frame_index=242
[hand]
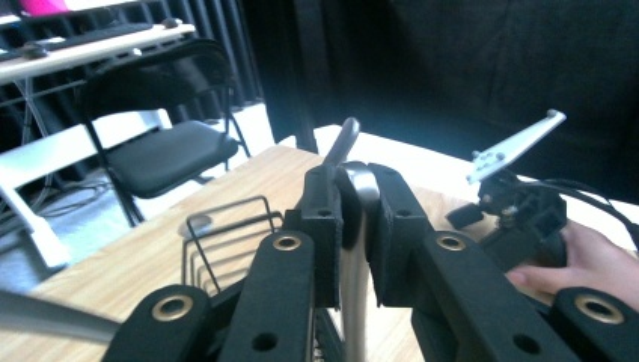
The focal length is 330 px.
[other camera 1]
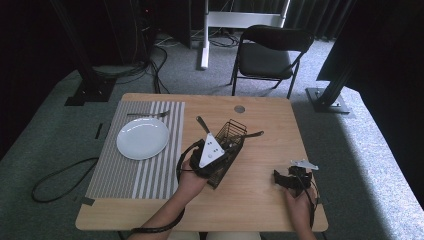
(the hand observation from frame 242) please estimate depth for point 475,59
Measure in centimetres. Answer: 107.7
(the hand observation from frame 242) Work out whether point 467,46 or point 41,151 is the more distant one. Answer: point 41,151
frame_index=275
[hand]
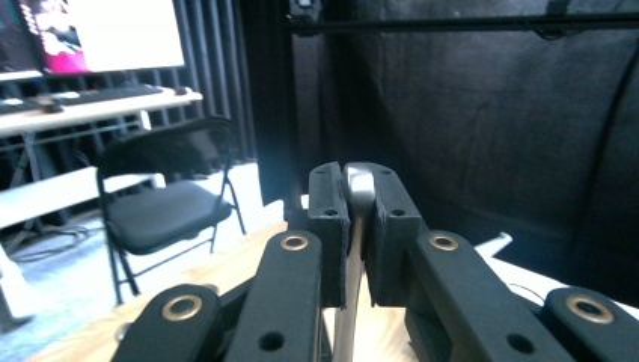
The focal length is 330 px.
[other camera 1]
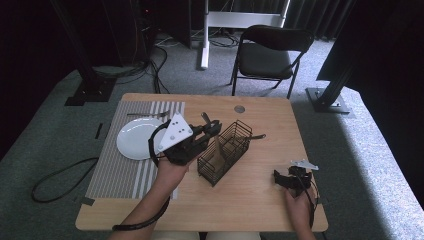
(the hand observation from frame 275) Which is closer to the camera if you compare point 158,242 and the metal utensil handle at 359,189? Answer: metal utensil handle at 359,189
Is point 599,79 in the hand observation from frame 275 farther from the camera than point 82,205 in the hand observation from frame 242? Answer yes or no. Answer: no
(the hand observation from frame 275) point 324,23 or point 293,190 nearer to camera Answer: point 324,23
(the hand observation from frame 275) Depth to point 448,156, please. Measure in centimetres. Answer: 125.1
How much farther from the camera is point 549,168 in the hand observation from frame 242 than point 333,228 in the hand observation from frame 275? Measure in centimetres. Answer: 100.4
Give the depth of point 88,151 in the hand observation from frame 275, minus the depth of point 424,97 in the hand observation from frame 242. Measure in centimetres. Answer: 50.5
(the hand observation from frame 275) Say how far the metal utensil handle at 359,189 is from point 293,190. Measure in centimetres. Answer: 158.3
